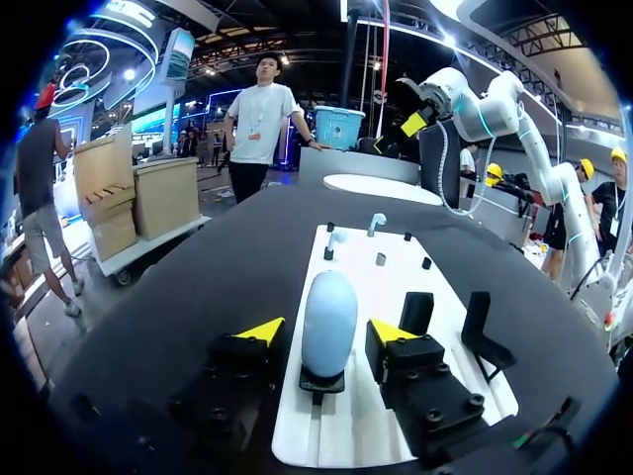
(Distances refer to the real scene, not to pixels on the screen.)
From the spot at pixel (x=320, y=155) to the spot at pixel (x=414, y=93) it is 112 cm.
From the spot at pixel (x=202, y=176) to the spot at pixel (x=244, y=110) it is 415 cm.
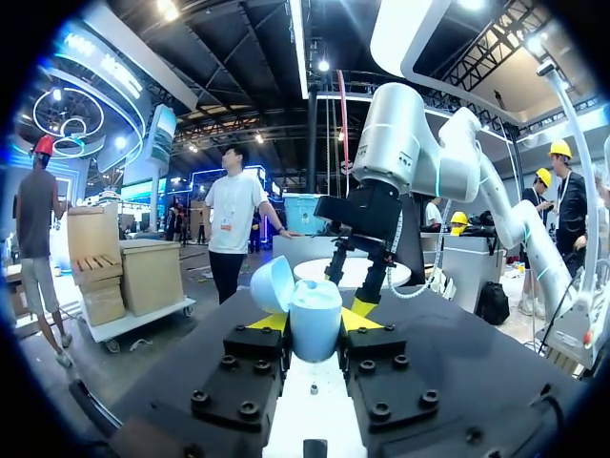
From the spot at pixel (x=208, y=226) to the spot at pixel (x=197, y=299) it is 120 cm.
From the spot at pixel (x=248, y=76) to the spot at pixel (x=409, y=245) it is 402 cm.
